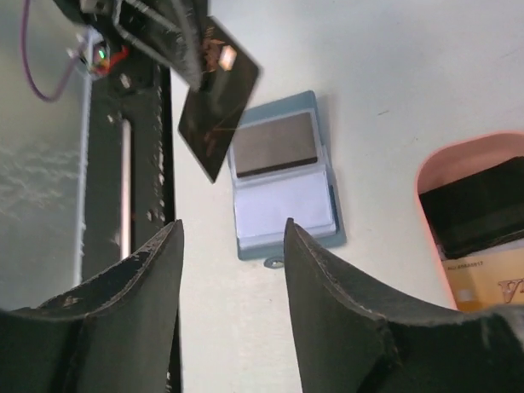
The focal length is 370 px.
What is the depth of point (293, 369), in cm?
32.4
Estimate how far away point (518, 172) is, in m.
0.288
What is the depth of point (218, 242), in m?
0.388
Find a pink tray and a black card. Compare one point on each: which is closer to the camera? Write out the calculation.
Pink tray: pixel (478, 153), depth ≈ 29.3 cm
Black card: pixel (214, 106), depth ≈ 21.8 cm
Depths: 21.8 < 29.3
Closer: black card
